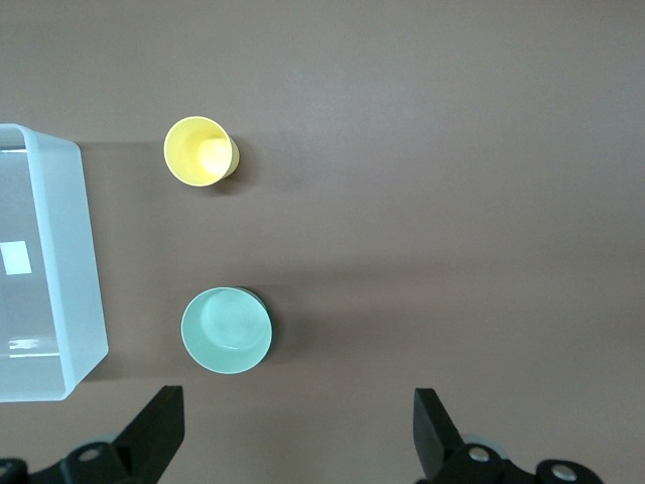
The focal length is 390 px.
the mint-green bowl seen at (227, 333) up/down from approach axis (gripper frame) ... down: 9.9 centimetres
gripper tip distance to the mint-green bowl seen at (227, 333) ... 43.0 centimetres
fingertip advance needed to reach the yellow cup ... 36.6 centimetres
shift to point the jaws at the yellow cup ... left: 15.7 centimetres, up: 15.3 centimetres
